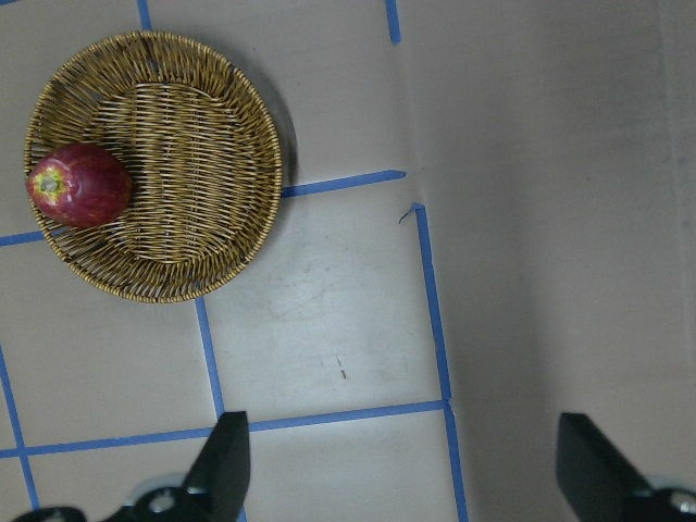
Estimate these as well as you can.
Where along the depth axis is the point at (287, 342), counting from the camera? -> Close to 521 millimetres.
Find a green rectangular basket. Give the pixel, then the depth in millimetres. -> There isn't a green rectangular basket in this view.
what depth is the basket near (186, 163) at -> 503 millimetres, roughly.
Where along the depth axis is the point at (558, 306), counting from the camera? -> Roughly 493 millimetres.
